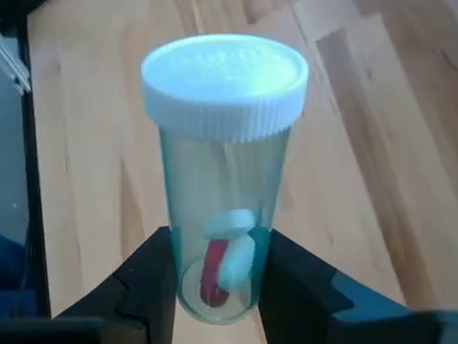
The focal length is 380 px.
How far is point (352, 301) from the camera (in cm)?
6.3
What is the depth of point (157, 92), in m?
0.062
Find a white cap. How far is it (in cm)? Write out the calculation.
Position in the image: (223, 80)
Edges: (142, 88), (306, 88)
Apparent size = 306 - 142 = 164 px
Actual size ≈ 2.7 cm
Depth = focal length · actual size / apparent size = 380 · 2.7 / 164 = 6.3 cm
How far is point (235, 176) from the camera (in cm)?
6.7
